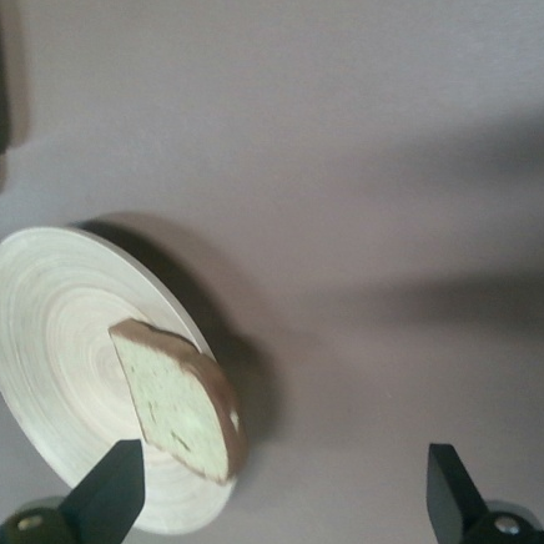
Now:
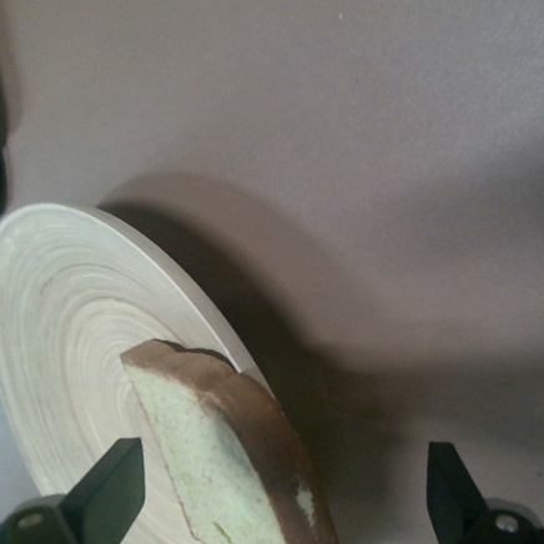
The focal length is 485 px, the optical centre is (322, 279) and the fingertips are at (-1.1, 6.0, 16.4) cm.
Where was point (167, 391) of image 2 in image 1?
[152, 358]
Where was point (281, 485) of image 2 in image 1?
[224, 411]
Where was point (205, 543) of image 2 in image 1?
[158, 445]
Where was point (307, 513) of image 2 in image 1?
[235, 424]
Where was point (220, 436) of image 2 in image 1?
[191, 386]
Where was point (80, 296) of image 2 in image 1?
[72, 282]
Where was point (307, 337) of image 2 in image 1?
[234, 329]
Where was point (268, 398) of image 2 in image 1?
[218, 368]
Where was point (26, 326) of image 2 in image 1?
[18, 294]
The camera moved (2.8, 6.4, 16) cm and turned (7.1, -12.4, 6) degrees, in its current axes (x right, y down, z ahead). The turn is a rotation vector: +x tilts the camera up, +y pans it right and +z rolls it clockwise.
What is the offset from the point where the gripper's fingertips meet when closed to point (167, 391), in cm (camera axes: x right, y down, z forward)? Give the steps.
In image 1: (152, 358)
Lens distortion: small
With the camera's turn undone = (152, 358) rotated by (-7.1, 12.4, -6) degrees = (272, 428)
Parallax in x = 272 − 167 = 105 px
Pixels from centre = 272 − 322 = -50 px
Depth = (focal length × move right − pixels from centre × move ahead) ÷ parallax = (485 × 2.8 − (-50) × 16) ÷ 105 = (1358 − (-800)) ÷ 105 = 2158 ÷ 105 = 20.6 cm
Right of the camera = (x − centre x) × depth ÷ focal length = (167 − 322) × 20.6 ÷ 485 = -6.6 cm
Down from the camera = (y − centre y) × depth ÷ focal length = (391 − 279) × 20.6 ÷ 485 = 4.8 cm
From the fingertips = (right, down, depth) − fingertips = (-6.6, 4.8, 20.6) − (-1.1, 6.0, 16.4) = (-5.5, -1.2, 4.2) cm
Between the fingers? no
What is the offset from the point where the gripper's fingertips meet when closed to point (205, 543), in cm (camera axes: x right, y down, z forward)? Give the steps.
In image 1: (158, 445)
Lens distortion: small
With the camera's turn undone = (158, 445) rotated by (-7.1, 12.4, -6) degrees = (284, 517)
Parallax in x = 284 − 205 = 79 px
Pixels from centre = 284 − 322 = -38 px
Depth = (focal length × move right − pixels from centre × move ahead) ÷ parallax = (485 × 2.8 − (-38) × 16) ÷ 79 = (1358 − (-608)) ÷ 79 = 1966 ÷ 79 = 24.9 cm
Right of the camera ≈ -6.1 cm
Down from the camera ≈ 13.7 cm
From the fingertips = (right, down, depth) − fingertips = (-6.1, 13.7, 24.9) − (-1.1, 6.0, 16.4) = (-5.0, 7.7, 8.5) cm
Between the fingers? no
